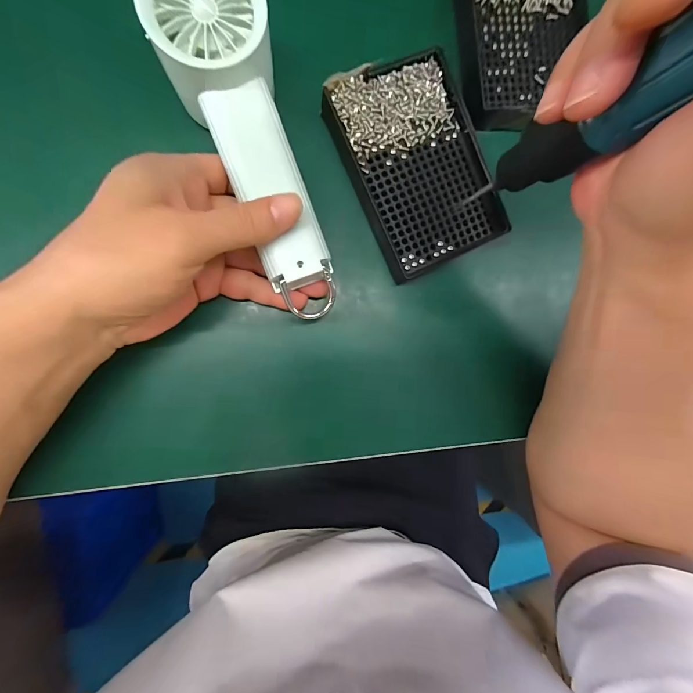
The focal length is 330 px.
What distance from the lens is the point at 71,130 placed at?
2.236ft

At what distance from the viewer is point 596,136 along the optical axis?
0.124 meters

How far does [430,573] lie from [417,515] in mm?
226

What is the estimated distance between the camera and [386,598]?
283 millimetres

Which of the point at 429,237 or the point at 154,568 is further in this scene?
the point at 154,568

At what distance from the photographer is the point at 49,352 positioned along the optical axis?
16.0 cm

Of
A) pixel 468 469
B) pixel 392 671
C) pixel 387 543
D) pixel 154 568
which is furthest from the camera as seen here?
pixel 154 568

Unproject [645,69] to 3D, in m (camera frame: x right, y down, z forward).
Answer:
(0.095, -0.088, 0.104)

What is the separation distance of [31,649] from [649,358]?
3.524ft

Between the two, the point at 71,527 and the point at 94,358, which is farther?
the point at 71,527

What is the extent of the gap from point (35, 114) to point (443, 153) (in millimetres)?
826

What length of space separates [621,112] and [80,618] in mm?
1120

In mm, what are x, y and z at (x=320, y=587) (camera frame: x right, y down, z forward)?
(-23, 211, 286)

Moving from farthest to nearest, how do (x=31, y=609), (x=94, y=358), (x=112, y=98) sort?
(x=112, y=98) > (x=31, y=609) > (x=94, y=358)

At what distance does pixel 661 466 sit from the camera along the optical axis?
206 mm

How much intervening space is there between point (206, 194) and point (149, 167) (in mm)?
36

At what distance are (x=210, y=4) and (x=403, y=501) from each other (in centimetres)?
58.2

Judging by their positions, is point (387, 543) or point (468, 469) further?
point (468, 469)

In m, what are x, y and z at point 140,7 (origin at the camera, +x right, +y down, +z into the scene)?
(-0.100, -0.164, 0.158)

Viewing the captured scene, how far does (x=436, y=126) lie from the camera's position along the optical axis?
23.0cm

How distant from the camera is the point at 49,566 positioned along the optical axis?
674 mm

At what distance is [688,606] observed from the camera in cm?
18.7

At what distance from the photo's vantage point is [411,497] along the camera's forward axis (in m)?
0.526
